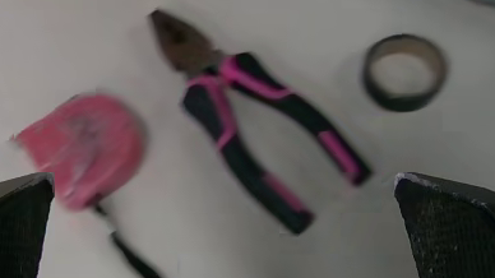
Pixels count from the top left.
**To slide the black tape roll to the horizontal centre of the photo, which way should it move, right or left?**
left

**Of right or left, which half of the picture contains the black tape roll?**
right

